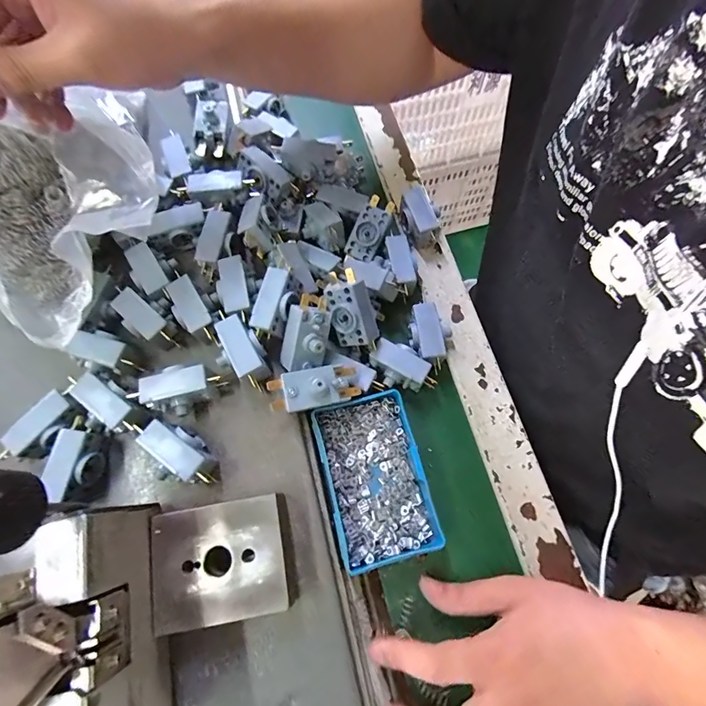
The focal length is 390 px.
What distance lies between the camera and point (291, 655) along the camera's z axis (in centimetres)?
24.5

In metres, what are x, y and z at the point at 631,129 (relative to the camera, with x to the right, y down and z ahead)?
(0.133, -0.107, 0.188)

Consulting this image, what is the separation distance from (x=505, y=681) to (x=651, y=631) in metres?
0.085

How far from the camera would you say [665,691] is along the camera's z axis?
20.9 cm

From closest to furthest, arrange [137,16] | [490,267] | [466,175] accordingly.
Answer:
1. [137,16]
2. [490,267]
3. [466,175]

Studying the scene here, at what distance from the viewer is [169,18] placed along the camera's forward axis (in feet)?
0.719

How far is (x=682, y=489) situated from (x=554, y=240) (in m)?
0.166

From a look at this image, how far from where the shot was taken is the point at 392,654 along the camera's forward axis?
24.2 centimetres

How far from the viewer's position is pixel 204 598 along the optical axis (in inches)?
9.24

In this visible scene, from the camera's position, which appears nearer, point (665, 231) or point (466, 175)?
point (665, 231)

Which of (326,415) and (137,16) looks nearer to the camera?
(137,16)

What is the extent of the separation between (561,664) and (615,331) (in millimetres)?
191

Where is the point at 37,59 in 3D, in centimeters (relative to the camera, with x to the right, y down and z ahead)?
(-16.1, -15.0, 20.0)

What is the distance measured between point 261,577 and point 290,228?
0.895ft

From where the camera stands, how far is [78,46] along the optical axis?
20.1 cm

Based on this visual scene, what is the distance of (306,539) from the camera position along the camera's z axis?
26.8 cm

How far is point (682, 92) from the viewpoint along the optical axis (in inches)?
6.63

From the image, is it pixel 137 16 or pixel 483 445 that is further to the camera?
pixel 483 445

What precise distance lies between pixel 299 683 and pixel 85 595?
0.139 metres

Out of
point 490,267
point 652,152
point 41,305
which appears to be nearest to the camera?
point 652,152

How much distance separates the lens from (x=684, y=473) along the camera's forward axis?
8.36 inches

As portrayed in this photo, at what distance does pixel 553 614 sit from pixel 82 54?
411 mm

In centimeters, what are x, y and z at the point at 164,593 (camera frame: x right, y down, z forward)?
(-11.3, 14.5, 23.6)
